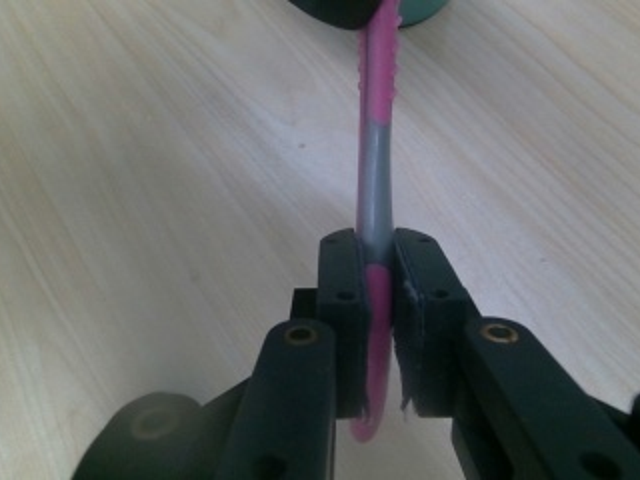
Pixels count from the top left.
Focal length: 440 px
Which object has the greater depth, the spot at pixel <191, 151> or the spot at pixel <529, 323>?
The spot at pixel <191, 151>
From where this photo was taken, how far away is the spot at pixel <97, 371>? In centimeters, please.
Approx. 21.0 cm
distance from the spot at pixel <97, 371> to the spot at pixel <533, 215>? In centimeters, please.
Approx. 21.8 cm
Depth ordering question: the spot at pixel <533, 215> in front of the spot at pixel <137, 205> relative to the camera?
Yes
Is the spot at pixel <527, 79> in excess of 40 cm from the lens?
No
So how far away from us is the spot at pixel <617, 27> in this picture? In centimeters, please.
Approx. 21.8 cm
